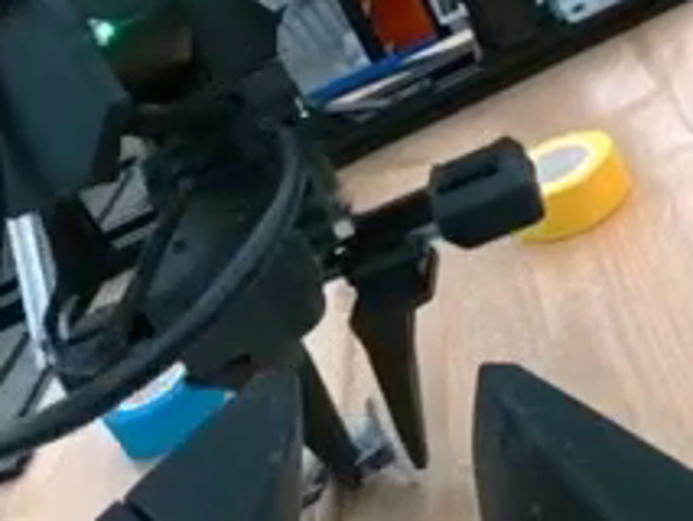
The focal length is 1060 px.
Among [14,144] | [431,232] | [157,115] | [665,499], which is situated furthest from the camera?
[431,232]

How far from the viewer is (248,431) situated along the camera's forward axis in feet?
0.287

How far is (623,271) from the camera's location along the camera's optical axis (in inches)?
17.89

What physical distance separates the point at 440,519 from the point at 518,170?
129 millimetres

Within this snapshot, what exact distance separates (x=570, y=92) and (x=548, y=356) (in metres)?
0.271

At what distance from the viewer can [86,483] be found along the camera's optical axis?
1.756 feet

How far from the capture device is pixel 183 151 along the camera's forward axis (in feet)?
1.121

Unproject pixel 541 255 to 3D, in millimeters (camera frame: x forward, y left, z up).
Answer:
(503, -91, 3)

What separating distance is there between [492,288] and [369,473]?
121mm

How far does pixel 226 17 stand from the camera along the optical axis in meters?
0.336

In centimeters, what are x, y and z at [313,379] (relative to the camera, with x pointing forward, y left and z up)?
(38.8, 1.3, -4.3)

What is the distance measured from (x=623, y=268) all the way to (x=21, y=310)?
0.508 metres

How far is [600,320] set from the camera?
0.434 m

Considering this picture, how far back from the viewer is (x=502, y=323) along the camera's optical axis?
18.51 inches

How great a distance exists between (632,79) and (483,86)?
0.394ft

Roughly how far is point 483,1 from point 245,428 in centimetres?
65.3

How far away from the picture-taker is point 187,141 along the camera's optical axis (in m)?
0.341

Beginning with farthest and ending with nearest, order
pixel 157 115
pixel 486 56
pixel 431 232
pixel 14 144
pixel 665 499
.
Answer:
pixel 486 56
pixel 431 232
pixel 157 115
pixel 14 144
pixel 665 499

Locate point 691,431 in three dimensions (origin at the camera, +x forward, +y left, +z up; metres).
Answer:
(0.355, -0.113, -0.056)

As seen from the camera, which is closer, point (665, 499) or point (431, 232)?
point (665, 499)

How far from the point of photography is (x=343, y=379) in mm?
494

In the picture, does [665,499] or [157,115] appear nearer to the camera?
[665,499]

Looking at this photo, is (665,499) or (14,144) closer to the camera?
(665,499)
